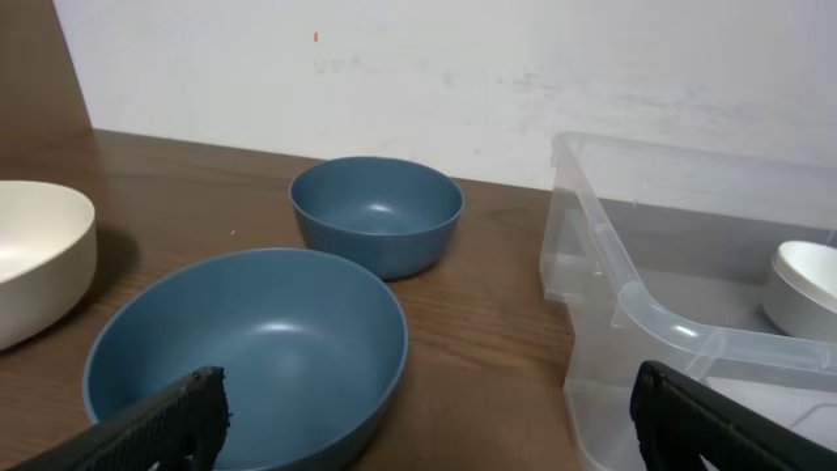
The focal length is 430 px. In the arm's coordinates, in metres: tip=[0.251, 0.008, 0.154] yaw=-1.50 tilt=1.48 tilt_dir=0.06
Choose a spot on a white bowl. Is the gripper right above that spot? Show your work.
White bowl: pixel (47, 213)
Spot straight below the gripper: below the picture
Gap right in the picture ≈ -0.297 m
Gap up in the picture ≈ 0.241 m
Picture right, in the arm's axes = (cos(yaw), sin(yaw)) = (cos(-1.50), sin(-1.50)) = (0.071, -0.997)
Picture up, in the arm's axes = (-sin(yaw), cos(yaw)) = (0.997, 0.071)
Move = gap right * picture right + gap up * picture up = -0.297 * (0.071, -0.997) + 0.241 * (0.997, 0.071) = (0.219, 0.313) m
Target = tip + move = (0.251, 0.008) + (0.219, 0.313) = (0.470, 0.321) m
Distance to move = sqrt(0.219^2 + 0.313^2) = 0.382 m
Lined up (within 0.02 m)? 0.382 >= 0.02, so no
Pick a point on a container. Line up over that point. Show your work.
Container: pixel (672, 217)
Spot straight below the gripper: below the picture
Gap right in the picture ≈ 0.259 m
Gap up in the picture ≈ 0.302 m
Picture right, in the arm's axes = (cos(yaw), sin(yaw)) = (cos(-1.50), sin(-1.50)) = (0.071, -0.997)
Picture up, in the arm's axes = (-sin(yaw), cos(yaw)) = (0.997, 0.071)
Move = gap right * picture right + gap up * picture up = 0.259 * (0.071, -0.997) + 0.302 * (0.997, 0.071) = (0.319, -0.237) m
Target = tip + move = (0.251, 0.008) + (0.319, -0.237) = (0.570, -0.229) m
Distance to move = sqrt(0.319^2 + (-0.237)^2) = 0.397 m
Lined up before the move (within 0.02 m)? 0.397 >= 0.02, so no
